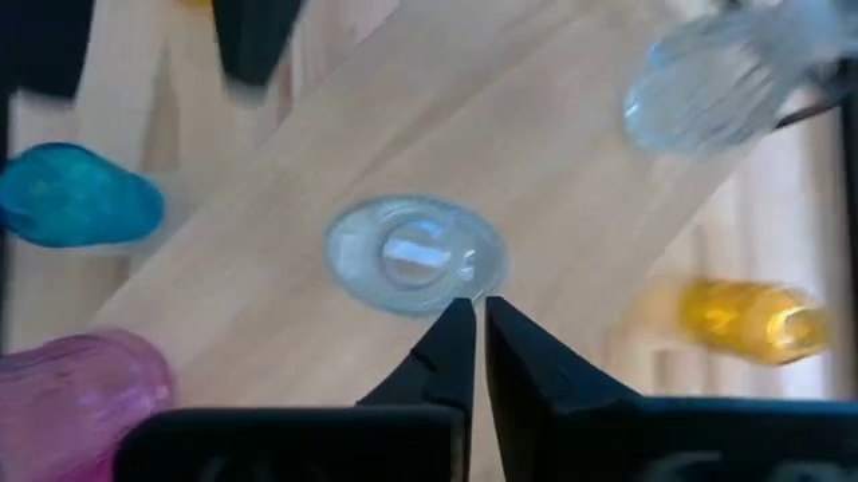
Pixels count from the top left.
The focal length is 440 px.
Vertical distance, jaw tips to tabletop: 12 centimetres
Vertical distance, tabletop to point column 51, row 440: 7 centimetres
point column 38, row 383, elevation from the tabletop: 6 centimetres
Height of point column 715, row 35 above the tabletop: 7 centimetres
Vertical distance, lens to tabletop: 23 centimetres
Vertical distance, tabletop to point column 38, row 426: 7 centimetres
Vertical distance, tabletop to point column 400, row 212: 0 centimetres
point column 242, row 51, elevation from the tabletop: 13 centimetres
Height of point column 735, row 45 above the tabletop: 8 centimetres
